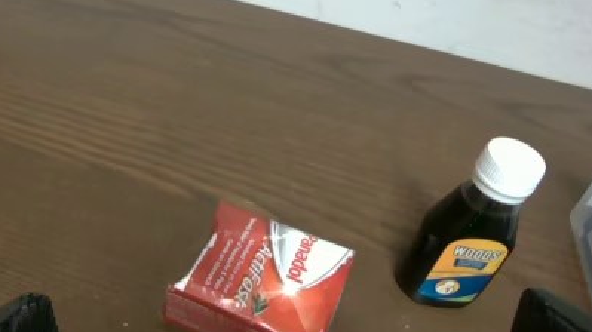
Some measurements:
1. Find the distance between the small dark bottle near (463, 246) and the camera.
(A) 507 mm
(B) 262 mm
(B)
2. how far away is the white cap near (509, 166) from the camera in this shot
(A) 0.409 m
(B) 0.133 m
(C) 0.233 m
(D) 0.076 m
(C)
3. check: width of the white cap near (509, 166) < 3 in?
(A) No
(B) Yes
(B)
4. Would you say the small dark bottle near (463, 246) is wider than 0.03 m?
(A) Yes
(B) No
(A)
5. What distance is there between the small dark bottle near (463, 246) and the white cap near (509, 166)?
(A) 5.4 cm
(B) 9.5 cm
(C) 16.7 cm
(A)
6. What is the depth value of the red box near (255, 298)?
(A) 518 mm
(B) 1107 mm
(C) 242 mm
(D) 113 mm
(C)
